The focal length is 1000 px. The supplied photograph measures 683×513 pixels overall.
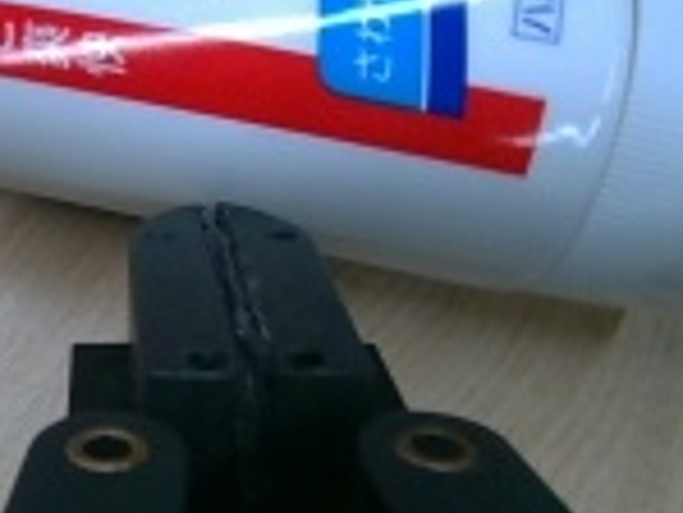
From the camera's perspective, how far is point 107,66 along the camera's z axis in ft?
0.347

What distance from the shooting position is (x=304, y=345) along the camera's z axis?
0.260 feet

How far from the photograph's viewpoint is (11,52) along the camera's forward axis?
103mm

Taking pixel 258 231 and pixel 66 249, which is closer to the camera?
pixel 258 231

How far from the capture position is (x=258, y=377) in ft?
0.255

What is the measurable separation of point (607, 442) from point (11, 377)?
0.239ft

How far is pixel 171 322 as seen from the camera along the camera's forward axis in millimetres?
80

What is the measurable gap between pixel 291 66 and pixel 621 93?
3.6 centimetres

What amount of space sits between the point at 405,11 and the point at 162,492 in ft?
0.219

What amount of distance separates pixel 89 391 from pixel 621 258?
67 millimetres

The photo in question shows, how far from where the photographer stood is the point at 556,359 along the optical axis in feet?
0.443

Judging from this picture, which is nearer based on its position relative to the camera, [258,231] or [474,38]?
[258,231]

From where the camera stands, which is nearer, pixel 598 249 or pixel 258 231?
pixel 258 231

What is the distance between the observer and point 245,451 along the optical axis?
7.7 cm

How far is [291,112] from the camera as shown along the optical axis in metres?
0.111

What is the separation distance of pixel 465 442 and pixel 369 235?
1.86 inches

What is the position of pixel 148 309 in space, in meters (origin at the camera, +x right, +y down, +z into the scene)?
(-0.016, 0.004, 0.081)

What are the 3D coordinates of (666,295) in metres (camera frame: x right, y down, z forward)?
(0.037, 0.005, 0.129)

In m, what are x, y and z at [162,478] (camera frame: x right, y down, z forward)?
(-0.012, 0.015, 0.067)

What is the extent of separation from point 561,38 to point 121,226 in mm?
56

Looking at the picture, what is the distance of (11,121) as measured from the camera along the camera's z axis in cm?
10.6
